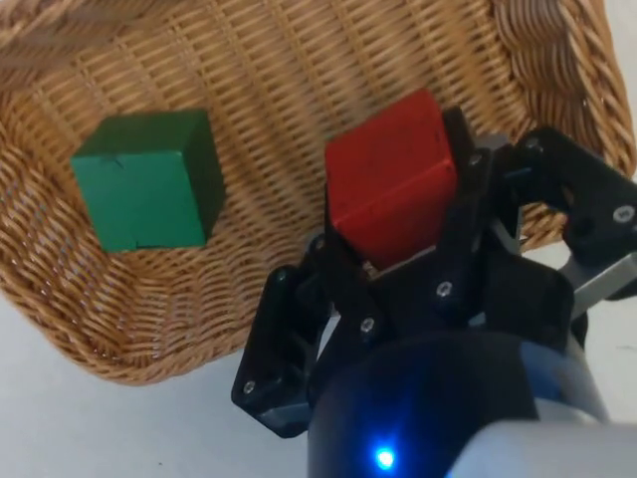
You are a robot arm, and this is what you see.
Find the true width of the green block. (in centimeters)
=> 7 centimetres
